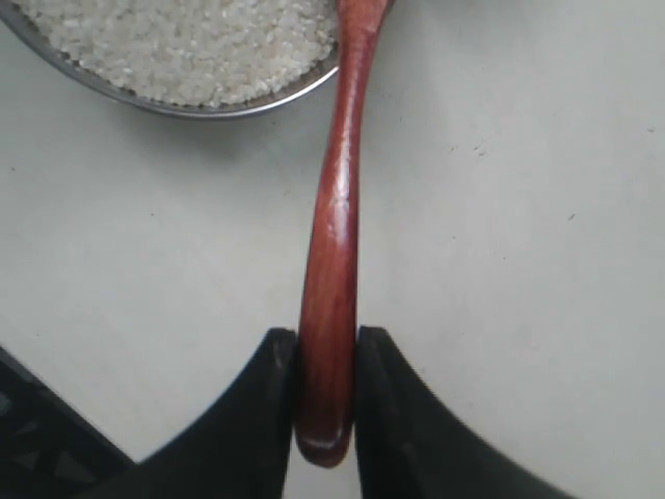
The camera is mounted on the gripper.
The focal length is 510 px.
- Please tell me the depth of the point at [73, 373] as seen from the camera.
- 25.0 centimeters
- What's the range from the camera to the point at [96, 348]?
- 24.9 centimeters
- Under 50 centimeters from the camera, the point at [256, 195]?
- yes
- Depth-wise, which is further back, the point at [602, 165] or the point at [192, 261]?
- the point at [602, 165]
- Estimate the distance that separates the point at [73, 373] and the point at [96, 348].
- 1.7 centimeters
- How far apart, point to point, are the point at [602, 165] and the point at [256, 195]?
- 20.0 centimeters
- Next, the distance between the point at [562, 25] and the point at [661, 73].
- 7.3 centimeters
